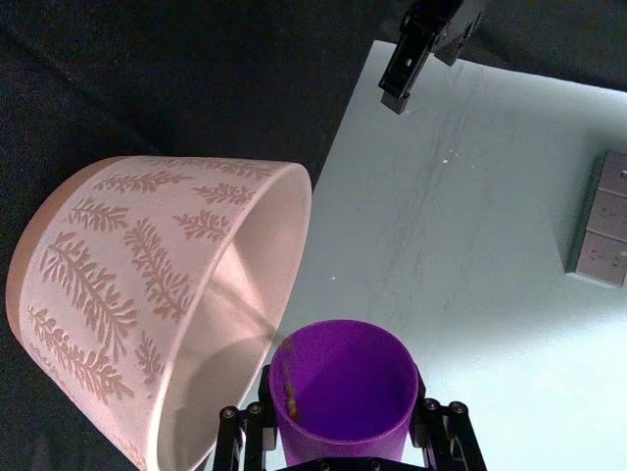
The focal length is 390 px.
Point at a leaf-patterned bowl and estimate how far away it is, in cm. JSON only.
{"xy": [117, 254], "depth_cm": 11.5}
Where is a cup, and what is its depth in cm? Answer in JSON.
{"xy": [344, 388], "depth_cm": 16.5}
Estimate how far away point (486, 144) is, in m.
0.82
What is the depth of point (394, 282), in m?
0.79
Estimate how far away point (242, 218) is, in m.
0.11
